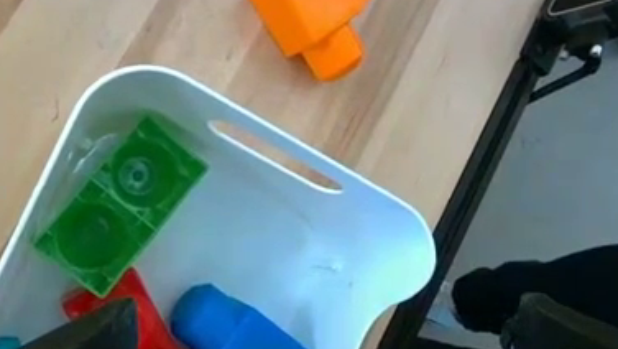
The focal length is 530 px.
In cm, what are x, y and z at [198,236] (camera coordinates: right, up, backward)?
(-5.1, -2.8, -23.8)

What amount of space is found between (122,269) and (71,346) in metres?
0.117

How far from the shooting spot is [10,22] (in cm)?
21.3

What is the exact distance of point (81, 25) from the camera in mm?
225

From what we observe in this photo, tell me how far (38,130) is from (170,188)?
0.066 m

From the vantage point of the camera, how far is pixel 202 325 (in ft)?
0.684

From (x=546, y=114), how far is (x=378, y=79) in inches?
52.05

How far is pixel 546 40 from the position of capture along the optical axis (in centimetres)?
33.4

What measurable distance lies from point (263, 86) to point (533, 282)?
83.6 centimetres

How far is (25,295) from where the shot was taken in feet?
0.672

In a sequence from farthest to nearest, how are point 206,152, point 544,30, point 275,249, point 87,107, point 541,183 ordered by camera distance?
1. point 541,183
2. point 544,30
3. point 275,249
4. point 206,152
5. point 87,107

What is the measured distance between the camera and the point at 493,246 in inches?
54.17

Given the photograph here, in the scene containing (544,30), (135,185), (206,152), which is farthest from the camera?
(544,30)

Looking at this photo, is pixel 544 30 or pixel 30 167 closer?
pixel 30 167

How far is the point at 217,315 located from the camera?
8.33 inches

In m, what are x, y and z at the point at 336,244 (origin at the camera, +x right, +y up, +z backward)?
(0.012, -0.032, -0.244)

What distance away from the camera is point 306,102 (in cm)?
27.1

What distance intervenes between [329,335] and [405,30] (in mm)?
168

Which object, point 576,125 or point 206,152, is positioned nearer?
point 206,152

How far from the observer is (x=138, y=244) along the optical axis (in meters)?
0.192

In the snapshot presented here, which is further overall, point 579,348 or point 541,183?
point 541,183

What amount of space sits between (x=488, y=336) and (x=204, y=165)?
106.5 centimetres

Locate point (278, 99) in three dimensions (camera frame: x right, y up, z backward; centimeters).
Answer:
(-1.5, 3.6, -26.4)
